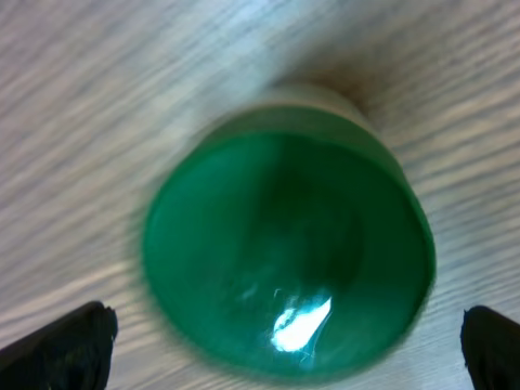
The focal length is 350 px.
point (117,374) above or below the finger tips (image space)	below
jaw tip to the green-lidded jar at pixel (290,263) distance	28 mm
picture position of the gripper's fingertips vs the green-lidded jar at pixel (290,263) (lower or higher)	lower
